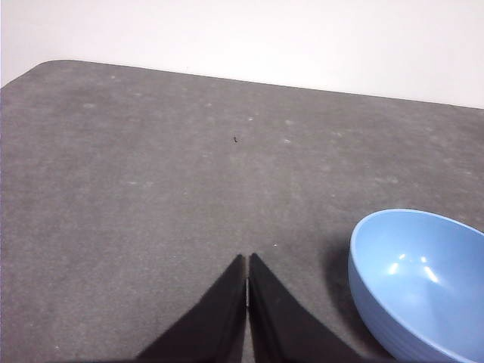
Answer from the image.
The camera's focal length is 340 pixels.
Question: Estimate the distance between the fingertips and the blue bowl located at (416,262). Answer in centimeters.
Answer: 22.1

